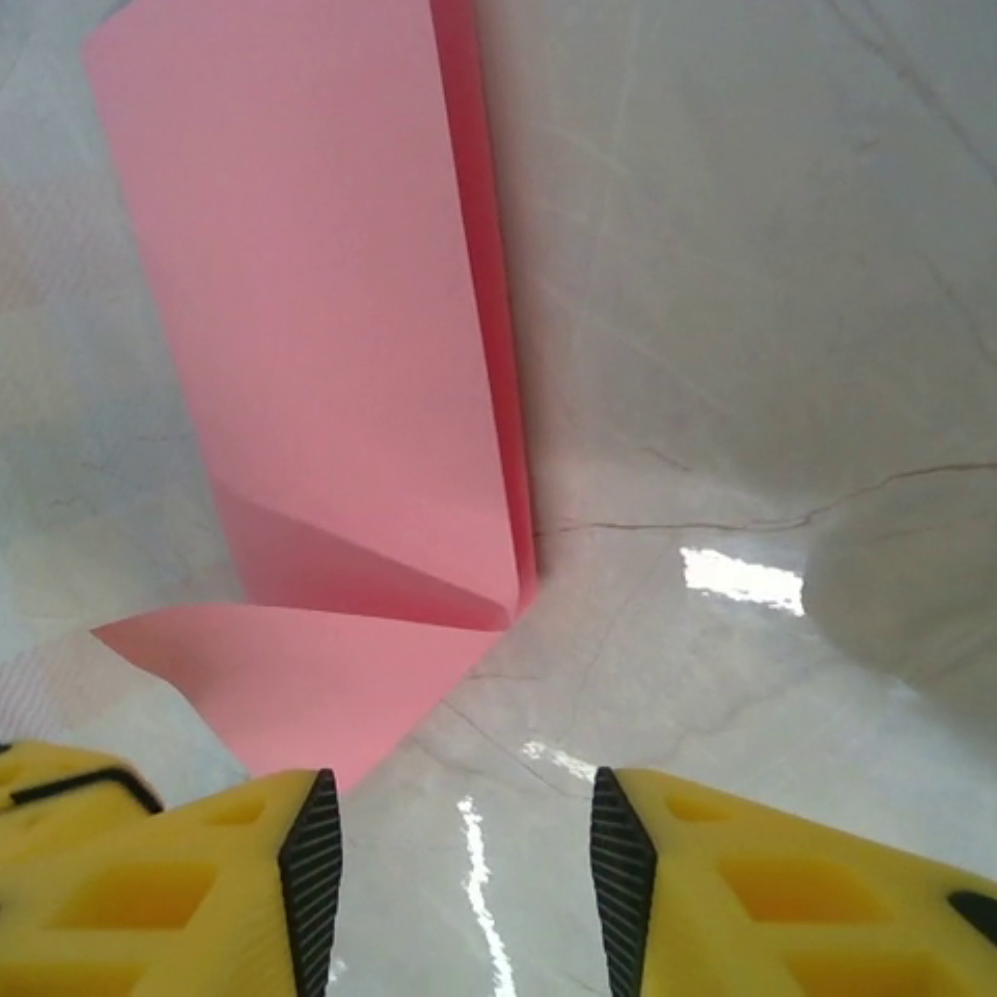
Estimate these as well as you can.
In the plane at right angles to the fingers, the tool must move to align with the pink paper at (x=306, y=177) by two centimetres left and six centimetres up.
The forward offset of the pink paper at (x=306, y=177) from the gripper's fingertips along the gripper's pointing direction is seven centimetres.
